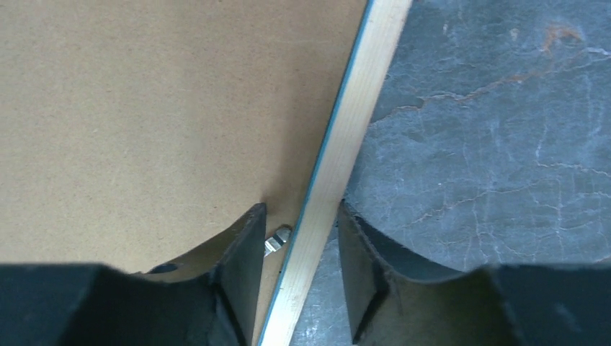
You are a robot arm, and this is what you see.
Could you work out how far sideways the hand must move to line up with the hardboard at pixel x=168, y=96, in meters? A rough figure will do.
left 0.06 meters
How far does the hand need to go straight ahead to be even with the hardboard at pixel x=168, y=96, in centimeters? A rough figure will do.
roughly 3 centimeters
